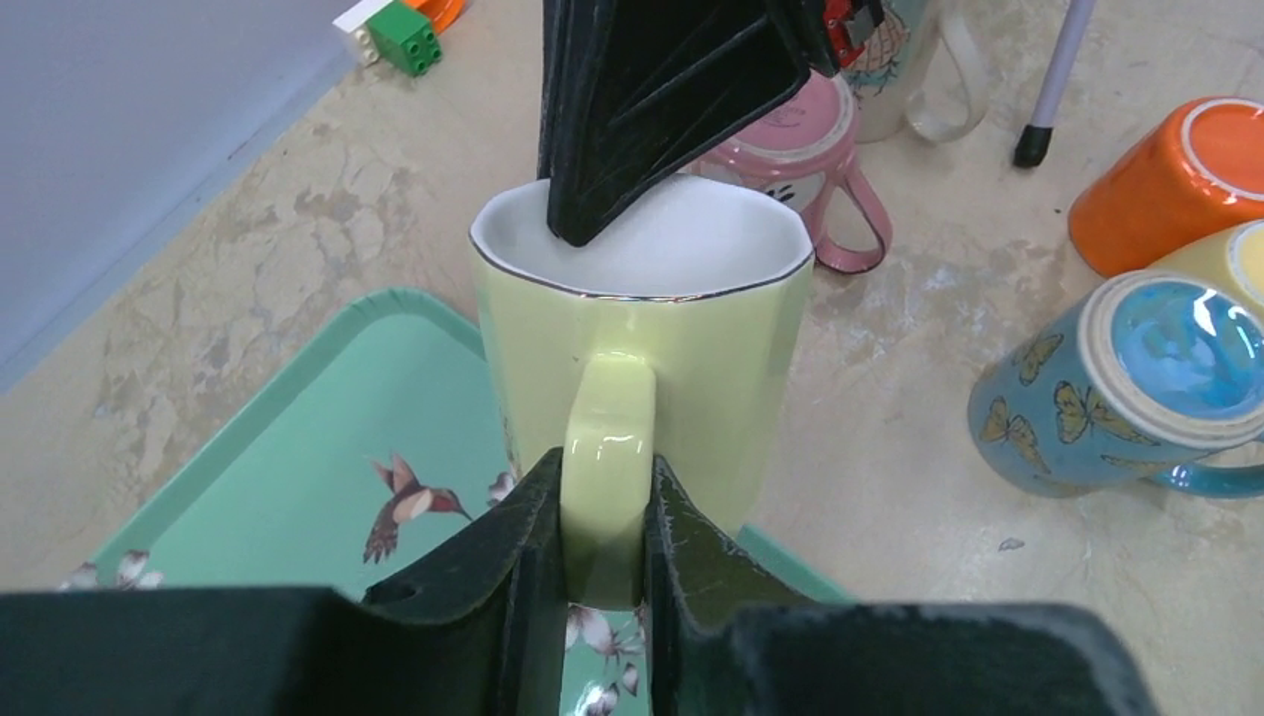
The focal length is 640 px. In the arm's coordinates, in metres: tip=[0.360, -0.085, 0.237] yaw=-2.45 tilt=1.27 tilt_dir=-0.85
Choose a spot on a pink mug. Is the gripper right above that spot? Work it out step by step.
Pink mug: at (787, 157)
Where the gripper would land: (607, 468)
Error right in the image ≈ 0.072 m
Error up in the image ≈ 0.182 m
Image right, in the arm's axes = (cos(yaw), sin(yaw)) = (cos(-2.45), sin(-2.45)) = (-0.770, -0.638)
Image up, in the arm's axes = (-sin(yaw), cos(yaw)) = (0.638, -0.770)
Move = error right × image right + error up × image up = 0.072 × (-0.770, -0.638) + 0.182 × (0.638, -0.770) = (0.061, -0.186) m
Goal = tip + move = (0.360, -0.085) + (0.061, -0.186) = (0.421, -0.271) m
Distance to move = √(0.061² + (-0.186)²) = 0.196 m
Lined up (within 0.02 m)? 0.196 ≥ 0.02, so no
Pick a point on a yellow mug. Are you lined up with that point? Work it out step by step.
Yellow mug: at (638, 324)
Where the gripper would land: (607, 468)
Error right in the image ≈ 0.009 m
Error up in the image ≈ 0.022 m
Image right, in the arm's axes = (cos(yaw), sin(yaw)) = (cos(-2.45), sin(-2.45)) = (-0.770, -0.638)
Image up, in the arm's axes = (-sin(yaw), cos(yaw)) = (0.638, -0.770)
Move = error right × image right + error up × image up = 0.009 × (-0.770, -0.638) + 0.022 × (0.638, -0.770) = (0.007, -0.023) m
Goal = tip + move = (0.360, -0.085) + (0.007, -0.023) = (0.367, -0.108) m
Distance to move = √(0.007² + (-0.023)²) = 0.024 m
Lined up (within 0.02 m)? 0.024 ≥ 0.02, so no
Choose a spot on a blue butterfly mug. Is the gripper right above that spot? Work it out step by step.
Blue butterfly mug: at (1126, 396)
Where the gripper would land: (607, 468)
Error right in the image ≈ 0.203 m
Error up in the image ≈ 0.059 m
Image right, in the arm's axes = (cos(yaw), sin(yaw)) = (cos(-2.45), sin(-2.45)) = (-0.770, -0.638)
Image up, in the arm's axes = (-sin(yaw), cos(yaw)) = (0.638, -0.770)
Move = error right × image right + error up × image up = 0.203 × (-0.770, -0.638) + 0.059 × (0.638, -0.770) = (-0.119, -0.175) m
Goal = tip + move = (0.360, -0.085) + (-0.119, -0.175) = (0.241, -0.260) m
Distance to move = √((-0.119)² + (-0.175)²) = 0.212 m
Lined up (within 0.02 m)? 0.212 ≥ 0.02, so no
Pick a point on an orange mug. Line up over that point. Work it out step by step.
Orange mug: at (1178, 193)
Where the gripper would land: (607, 468)
Error right in the image ≈ 0.292 m
Error up in the image ≈ 0.190 m
Image right, in the arm's axes = (cos(yaw), sin(yaw)) = (cos(-2.45), sin(-2.45)) = (-0.770, -0.638)
Image up, in the arm's axes = (-sin(yaw), cos(yaw)) = (0.638, -0.770)
Move = error right × image right + error up × image up = 0.292 × (-0.770, -0.638) + 0.190 × (0.638, -0.770) = (-0.104, -0.333) m
Goal = tip + move = (0.360, -0.085) + (-0.104, -0.333) = (0.256, -0.418) m
Distance to move = √((-0.104)² + (-0.333)²) = 0.349 m
Lined up already (within 0.02 m)? 0.349 ≥ 0.02, so no
